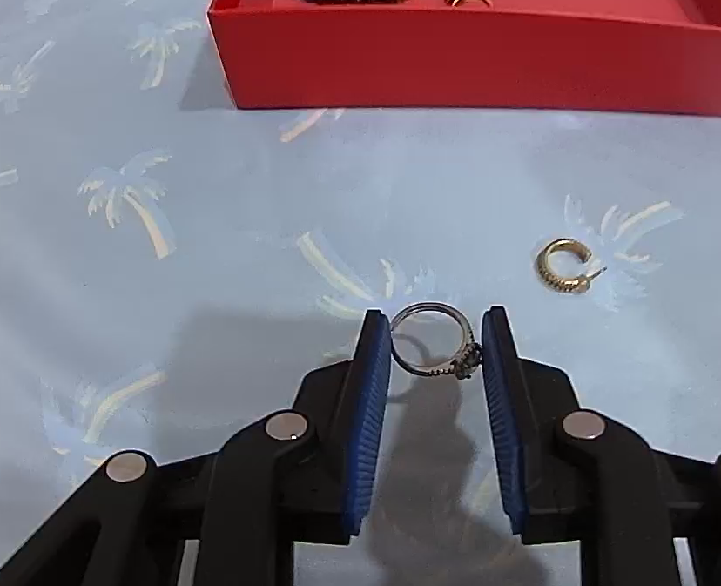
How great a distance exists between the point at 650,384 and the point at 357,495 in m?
0.10

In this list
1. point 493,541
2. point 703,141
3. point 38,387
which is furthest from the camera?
point 703,141

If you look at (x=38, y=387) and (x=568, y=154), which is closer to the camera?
(x=38, y=387)

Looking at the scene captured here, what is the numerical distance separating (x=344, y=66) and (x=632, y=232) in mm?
117

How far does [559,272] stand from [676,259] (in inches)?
1.69

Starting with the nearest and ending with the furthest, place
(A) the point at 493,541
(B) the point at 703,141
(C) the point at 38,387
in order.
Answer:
(A) the point at 493,541
(C) the point at 38,387
(B) the point at 703,141

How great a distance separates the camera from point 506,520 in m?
0.12

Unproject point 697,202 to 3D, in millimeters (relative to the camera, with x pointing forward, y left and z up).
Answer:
(167, -123, 29)

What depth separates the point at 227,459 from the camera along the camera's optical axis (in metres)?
0.08

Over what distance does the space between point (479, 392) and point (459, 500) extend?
3.1 centimetres

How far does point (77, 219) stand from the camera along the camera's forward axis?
18.0 cm

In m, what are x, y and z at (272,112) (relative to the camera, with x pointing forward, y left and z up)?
(0.200, 0.036, 0.069)

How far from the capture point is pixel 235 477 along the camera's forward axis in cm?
7.6

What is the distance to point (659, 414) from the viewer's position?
133mm

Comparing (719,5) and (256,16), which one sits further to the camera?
(719,5)

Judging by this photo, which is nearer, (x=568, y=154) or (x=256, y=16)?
(x=256, y=16)

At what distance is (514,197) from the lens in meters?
0.17

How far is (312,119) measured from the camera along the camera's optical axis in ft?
0.64

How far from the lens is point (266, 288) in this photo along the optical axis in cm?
16.2

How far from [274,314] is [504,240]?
7.5 cm

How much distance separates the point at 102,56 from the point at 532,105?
8.23 inches

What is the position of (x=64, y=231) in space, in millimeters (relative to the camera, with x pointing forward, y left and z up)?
(178, 111, 17)

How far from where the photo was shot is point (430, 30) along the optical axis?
6.37 inches
